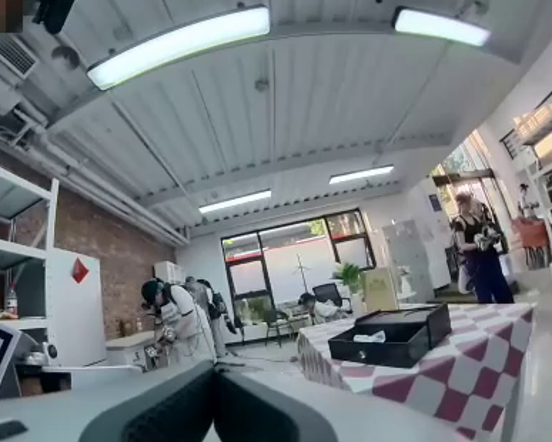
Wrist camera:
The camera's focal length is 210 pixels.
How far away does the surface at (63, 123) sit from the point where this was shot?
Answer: 4.2 feet
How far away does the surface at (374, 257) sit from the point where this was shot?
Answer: 16.6 feet
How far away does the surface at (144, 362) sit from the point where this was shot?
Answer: 5.5 feet
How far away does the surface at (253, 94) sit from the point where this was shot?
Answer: 7.2 feet
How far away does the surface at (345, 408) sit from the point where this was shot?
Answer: 0.2 feet
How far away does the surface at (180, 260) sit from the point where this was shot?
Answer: 14.7 feet
